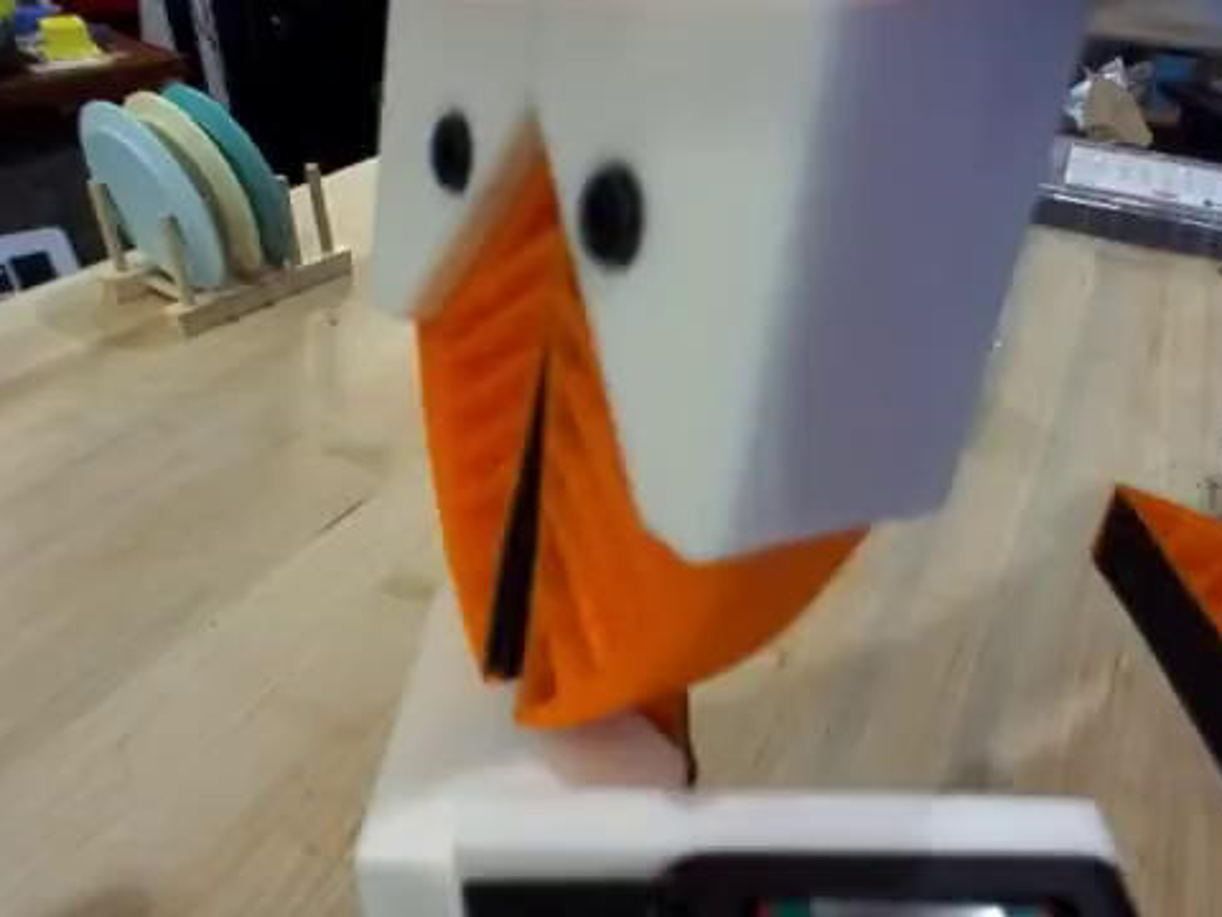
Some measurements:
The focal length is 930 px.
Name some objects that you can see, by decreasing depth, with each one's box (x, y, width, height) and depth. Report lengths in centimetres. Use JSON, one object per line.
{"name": "yellow object", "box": [41, 15, 61, 46], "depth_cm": 136.0}
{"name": "light blue plate", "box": [160, 84, 130, 181], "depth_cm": 56.3}
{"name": "cream plate", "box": [125, 92, 140, 183], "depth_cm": 52.4}
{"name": "light blue plate", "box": [79, 102, 150, 186], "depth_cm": 52.2}

